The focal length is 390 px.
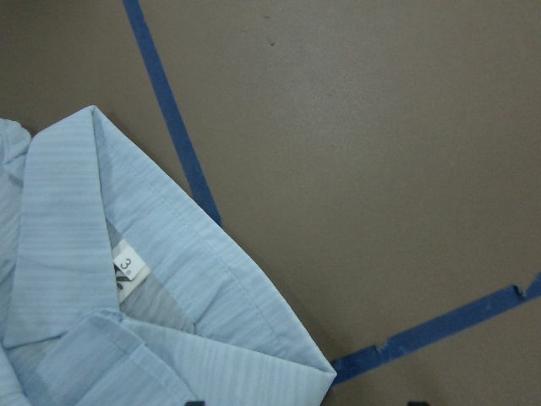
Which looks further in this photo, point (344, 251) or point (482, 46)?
point (482, 46)

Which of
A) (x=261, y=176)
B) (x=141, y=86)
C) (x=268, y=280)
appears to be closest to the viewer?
(x=268, y=280)

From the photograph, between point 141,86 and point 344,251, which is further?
point 141,86

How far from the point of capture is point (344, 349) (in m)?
0.188

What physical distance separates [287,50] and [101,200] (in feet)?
0.470

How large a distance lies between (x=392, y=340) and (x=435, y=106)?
0.428 feet

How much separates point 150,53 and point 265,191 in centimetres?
12.1

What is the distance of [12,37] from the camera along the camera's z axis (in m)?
0.265

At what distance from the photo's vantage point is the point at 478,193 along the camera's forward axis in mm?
205

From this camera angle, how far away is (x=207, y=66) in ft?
0.802

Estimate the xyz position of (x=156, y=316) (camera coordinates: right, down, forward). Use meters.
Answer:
(-0.058, 0.058, 0.198)

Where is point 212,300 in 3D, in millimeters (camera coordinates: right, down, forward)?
(-30, 50, 197)

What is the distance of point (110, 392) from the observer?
0.189 m

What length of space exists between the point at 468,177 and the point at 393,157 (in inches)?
1.58

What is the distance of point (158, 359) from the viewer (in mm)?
191

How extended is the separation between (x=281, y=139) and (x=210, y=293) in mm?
94

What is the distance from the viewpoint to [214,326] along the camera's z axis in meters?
0.194

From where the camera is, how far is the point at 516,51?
0.229m

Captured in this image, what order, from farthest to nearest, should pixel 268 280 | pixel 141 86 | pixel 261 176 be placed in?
pixel 141 86 > pixel 261 176 > pixel 268 280

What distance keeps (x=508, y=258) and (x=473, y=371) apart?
0.189 ft

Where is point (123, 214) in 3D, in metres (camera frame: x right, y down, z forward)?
(-0.083, 0.007, 0.220)

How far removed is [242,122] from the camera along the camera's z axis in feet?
0.757

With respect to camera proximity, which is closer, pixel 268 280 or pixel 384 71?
pixel 268 280
